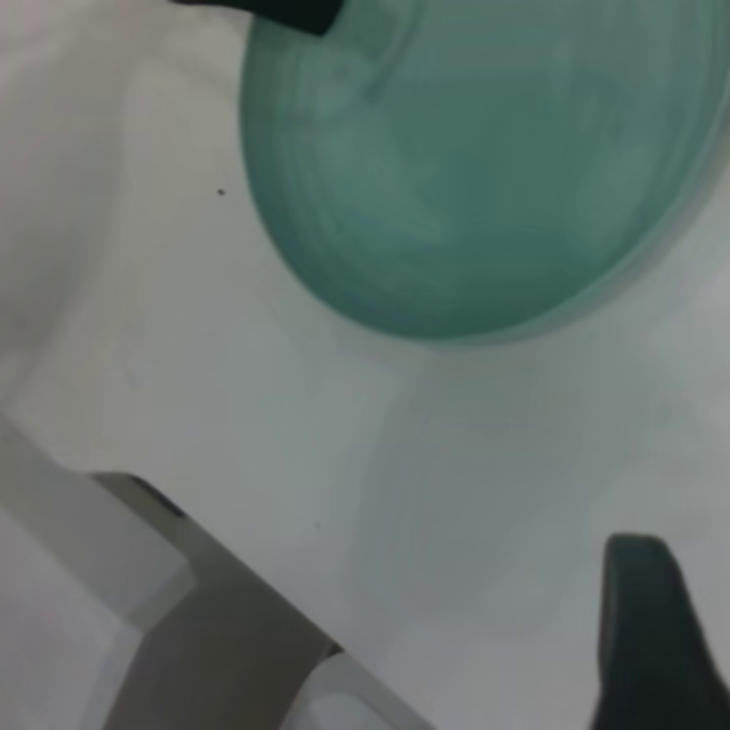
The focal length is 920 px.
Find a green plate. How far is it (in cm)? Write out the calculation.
Pixel: (461, 160)
Endpoints: (248, 169), (701, 169)
Span in the image = 701 - 248 = 453 px
True span ~ 17.9 cm
Distance = focal length * true span / span in the image = 920 * 17.9 / 453 = 36.4 cm
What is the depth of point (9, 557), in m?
0.81
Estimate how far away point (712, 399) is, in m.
0.30
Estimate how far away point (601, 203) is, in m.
0.32
